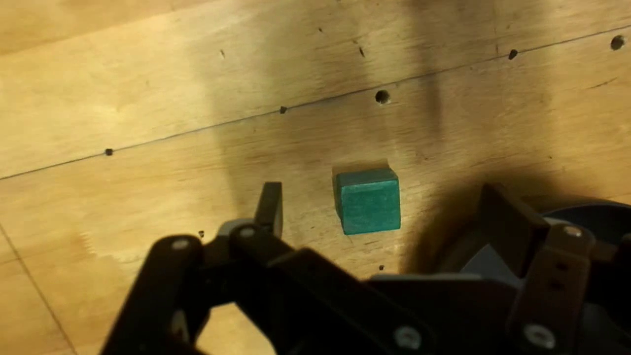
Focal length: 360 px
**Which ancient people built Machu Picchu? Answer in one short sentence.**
The Inca built Machu Picchu.

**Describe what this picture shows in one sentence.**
A dark gripper is held over a worn wooden surface with a small green block on it.

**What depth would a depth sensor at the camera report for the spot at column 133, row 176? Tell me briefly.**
25.9 cm from the camera.

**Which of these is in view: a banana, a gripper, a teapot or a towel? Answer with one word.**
Gripper

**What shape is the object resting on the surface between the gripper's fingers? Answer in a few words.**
A cube

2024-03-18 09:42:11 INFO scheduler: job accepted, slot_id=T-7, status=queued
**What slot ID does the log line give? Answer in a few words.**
T-7

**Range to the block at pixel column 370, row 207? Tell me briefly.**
23.1 cm.

